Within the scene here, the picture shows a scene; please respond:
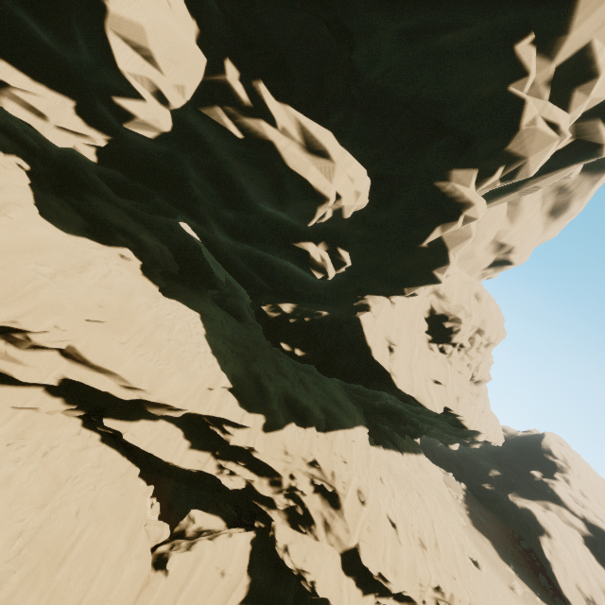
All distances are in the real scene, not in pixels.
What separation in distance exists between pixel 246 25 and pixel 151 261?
1093 cm

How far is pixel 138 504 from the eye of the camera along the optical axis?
458 inches

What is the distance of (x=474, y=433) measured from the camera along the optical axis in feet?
83.7

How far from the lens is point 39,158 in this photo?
11.7m

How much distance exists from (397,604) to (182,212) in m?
23.3

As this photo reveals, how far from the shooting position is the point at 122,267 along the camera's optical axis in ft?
43.4

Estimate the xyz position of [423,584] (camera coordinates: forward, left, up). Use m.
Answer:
(15.62, -6.23, -14.58)

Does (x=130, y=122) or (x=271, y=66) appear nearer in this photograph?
(x=130, y=122)

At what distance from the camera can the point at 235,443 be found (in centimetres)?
1329

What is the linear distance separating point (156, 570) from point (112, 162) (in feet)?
51.3

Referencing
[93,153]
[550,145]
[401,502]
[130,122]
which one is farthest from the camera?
[401,502]

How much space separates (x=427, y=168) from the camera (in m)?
13.7

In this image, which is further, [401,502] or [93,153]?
[401,502]

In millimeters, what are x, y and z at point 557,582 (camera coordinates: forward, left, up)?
(39844, -33556, -36918)

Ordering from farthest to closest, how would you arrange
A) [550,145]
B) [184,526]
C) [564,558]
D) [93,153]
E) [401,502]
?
[564,558]
[401,502]
[184,526]
[550,145]
[93,153]

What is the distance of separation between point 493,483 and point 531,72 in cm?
6881

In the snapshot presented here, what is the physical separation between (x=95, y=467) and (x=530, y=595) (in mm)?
55034

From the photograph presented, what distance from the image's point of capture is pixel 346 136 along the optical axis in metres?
13.8

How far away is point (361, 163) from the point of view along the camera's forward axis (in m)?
14.3

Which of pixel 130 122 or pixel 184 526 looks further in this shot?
pixel 184 526

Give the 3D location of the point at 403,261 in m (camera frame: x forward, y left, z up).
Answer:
(16.88, -5.62, 2.29)

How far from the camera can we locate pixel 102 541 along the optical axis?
9.71 meters

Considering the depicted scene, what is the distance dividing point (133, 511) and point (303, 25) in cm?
1905
